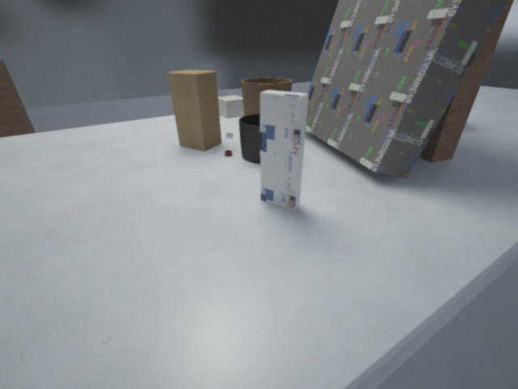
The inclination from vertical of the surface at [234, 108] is 0°.
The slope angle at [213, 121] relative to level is 90°.
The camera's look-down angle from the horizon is 30°.
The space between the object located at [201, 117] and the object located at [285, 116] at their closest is 135 millimeters.
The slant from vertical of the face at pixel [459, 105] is 0°.
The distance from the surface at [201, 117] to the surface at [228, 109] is 174 millimeters.
